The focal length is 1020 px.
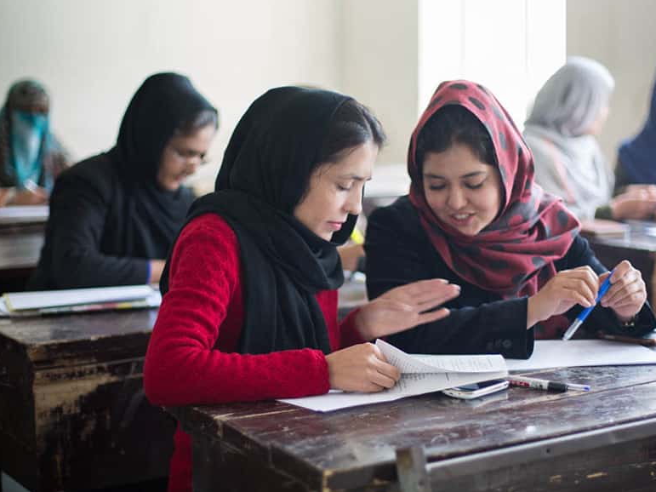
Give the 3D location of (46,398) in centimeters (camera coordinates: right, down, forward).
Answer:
(-53, 29, 194)

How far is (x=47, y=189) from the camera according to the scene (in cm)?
601

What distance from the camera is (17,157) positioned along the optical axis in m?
5.90

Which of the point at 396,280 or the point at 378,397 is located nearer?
the point at 378,397

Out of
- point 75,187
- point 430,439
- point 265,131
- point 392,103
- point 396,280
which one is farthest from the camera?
point 392,103

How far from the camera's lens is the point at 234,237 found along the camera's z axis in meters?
1.54

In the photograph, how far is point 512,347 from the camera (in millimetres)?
1671

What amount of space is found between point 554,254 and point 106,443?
96 centimetres

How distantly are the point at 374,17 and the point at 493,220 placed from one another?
5372 millimetres

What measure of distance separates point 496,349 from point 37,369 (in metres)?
0.86

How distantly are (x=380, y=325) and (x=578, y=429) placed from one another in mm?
502

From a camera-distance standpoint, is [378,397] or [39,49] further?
[39,49]

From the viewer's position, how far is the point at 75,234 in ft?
9.14

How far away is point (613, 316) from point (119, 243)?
5.21ft

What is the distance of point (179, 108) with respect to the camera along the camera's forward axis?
2879 millimetres

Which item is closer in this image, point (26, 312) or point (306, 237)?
point (306, 237)

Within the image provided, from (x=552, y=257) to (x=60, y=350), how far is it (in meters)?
0.96

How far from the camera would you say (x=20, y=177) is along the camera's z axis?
5.96m

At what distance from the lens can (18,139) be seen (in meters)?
5.90

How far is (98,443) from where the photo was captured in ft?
6.59

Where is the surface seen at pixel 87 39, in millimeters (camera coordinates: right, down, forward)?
(-1638, -1404, 6935)

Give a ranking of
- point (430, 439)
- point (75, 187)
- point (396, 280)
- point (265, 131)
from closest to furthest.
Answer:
point (430, 439)
point (265, 131)
point (396, 280)
point (75, 187)

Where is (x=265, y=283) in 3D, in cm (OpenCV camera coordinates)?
(-10, 6, 155)
